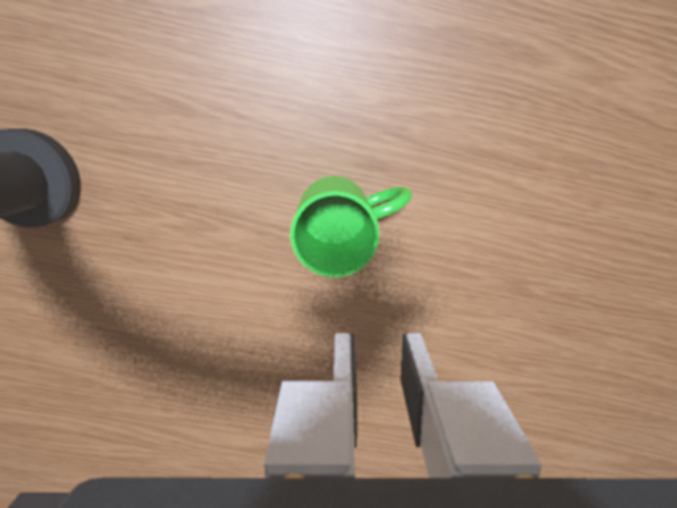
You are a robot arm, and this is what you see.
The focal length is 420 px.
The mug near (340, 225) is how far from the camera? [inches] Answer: 16.2 in
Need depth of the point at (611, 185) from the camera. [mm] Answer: 409 mm
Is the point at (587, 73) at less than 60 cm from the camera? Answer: yes
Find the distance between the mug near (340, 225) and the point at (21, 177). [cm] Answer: 27.6 cm
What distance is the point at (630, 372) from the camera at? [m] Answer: 0.476 m
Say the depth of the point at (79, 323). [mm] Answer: 444 mm
